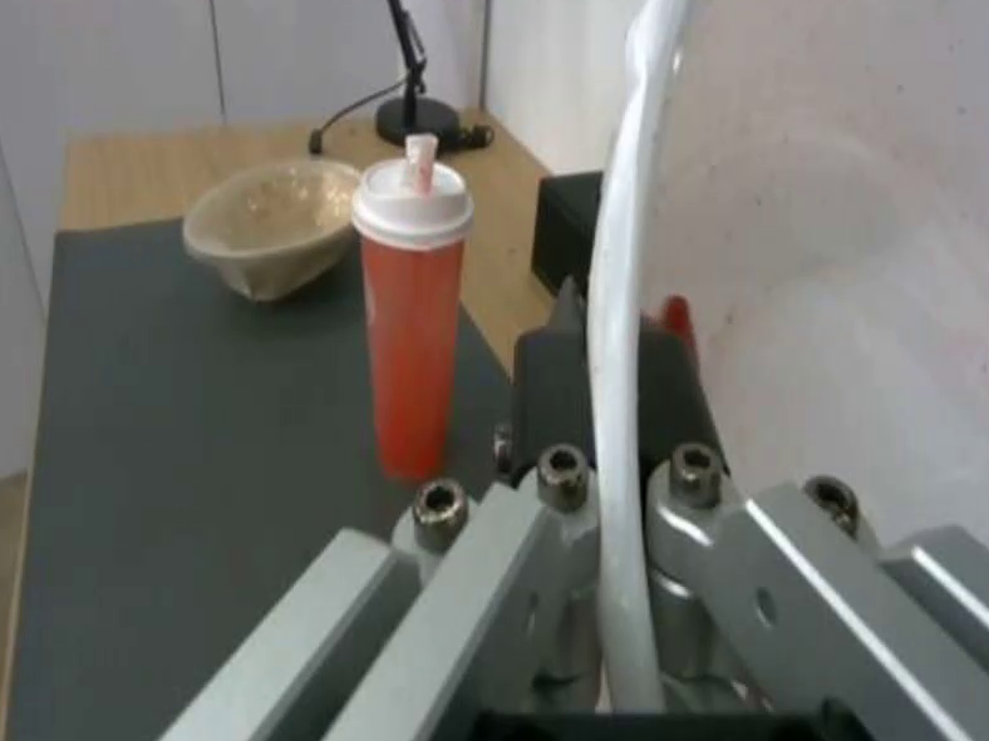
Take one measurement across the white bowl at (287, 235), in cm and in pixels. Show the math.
Actual size ≈ 14.0 cm
Edges: (248, 171), (313, 278)
Apparent size = √((313 − 248)² + (278 − 171)²) = 125 px
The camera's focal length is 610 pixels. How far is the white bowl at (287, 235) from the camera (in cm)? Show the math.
Depth = focal length × actual size / apparent size = 610 × 14.0 / 125 = 68.3 cm
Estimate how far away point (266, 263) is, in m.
0.61
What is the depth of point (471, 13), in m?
1.16
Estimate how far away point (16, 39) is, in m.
1.15
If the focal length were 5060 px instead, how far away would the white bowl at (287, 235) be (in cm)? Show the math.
Depth = focal length × actual size / apparent size = 5060 × 14.0 / 125 = 566.7 cm
